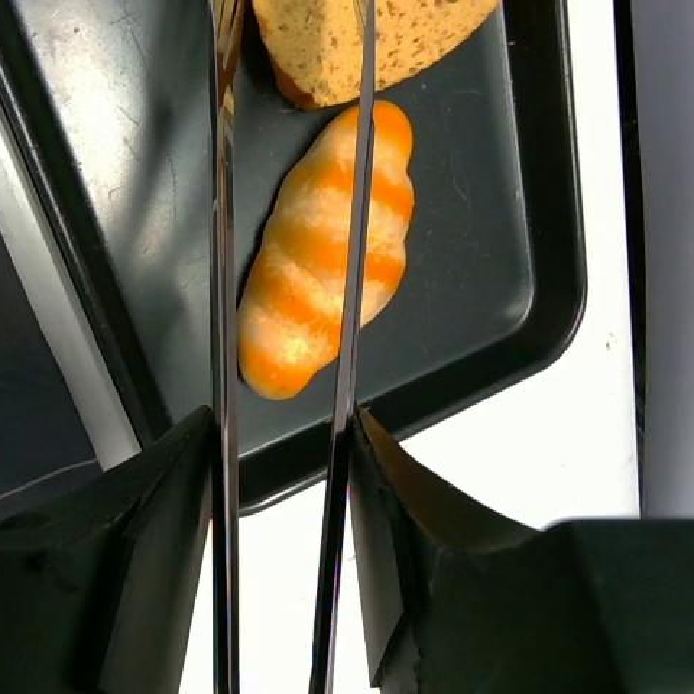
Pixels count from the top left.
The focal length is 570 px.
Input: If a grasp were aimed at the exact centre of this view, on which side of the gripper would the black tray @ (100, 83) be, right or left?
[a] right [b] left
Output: b
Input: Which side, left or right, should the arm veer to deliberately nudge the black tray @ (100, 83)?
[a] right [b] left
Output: b
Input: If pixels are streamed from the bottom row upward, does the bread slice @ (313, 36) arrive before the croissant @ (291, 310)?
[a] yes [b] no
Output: b
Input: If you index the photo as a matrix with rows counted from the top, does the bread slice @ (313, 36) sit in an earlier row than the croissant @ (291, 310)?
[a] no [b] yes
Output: b
